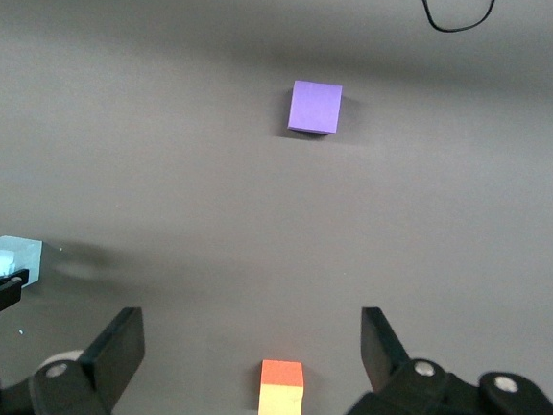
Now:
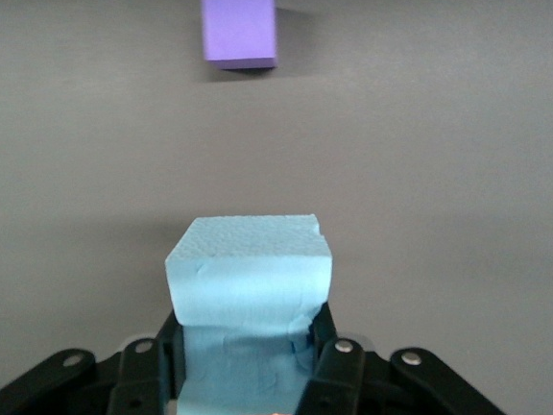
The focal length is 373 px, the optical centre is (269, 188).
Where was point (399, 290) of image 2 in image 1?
[392, 310]
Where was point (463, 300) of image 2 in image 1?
[437, 323]
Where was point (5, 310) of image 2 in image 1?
[83, 284]
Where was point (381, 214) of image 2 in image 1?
[387, 251]
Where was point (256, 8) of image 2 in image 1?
[330, 98]
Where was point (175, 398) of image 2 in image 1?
on the gripper
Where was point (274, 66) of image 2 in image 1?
[327, 134]
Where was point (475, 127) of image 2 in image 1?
[461, 199]
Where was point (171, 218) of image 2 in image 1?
[231, 231]
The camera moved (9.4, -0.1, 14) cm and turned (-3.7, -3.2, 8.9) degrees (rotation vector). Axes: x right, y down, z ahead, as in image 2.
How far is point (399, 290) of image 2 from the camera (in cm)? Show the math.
In image 1: (392, 310)
Lens distortion: small
With the camera's turn undone = (392, 310) rotated by (3.7, 3.2, -8.9) degrees = (429, 264)
Shift in x = 429 − 399 = 30 px
Pixels from centre = 429 − 269 = 160 px
Depth = (focal length × move right − pixels from centre × move ahead) ÷ shift = (373 × 9.4 − 160 × 14) ÷ 30 = (3506.2 − 2240) ÷ 30 = 1266.2 ÷ 30 = 42.2 cm
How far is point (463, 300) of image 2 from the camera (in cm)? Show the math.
In image 1: (437, 323)
Lens distortion: small
With the camera's turn undone = (437, 323) rotated by (3.7, 3.2, -8.9) degrees = (477, 271)
Shift in y = 271 − 300 = -29 px
Pixels from centre = 271 − 188 = 83 px
Depth = (focal length × move down − pixels from centre × move ahead) ÷ shift = (373 × (-0.1) − 83 × 14) ÷ (-29) = (-37.3 − 1162) ÷ (-29) = -1199.3 ÷ (-29) = 41.4 cm
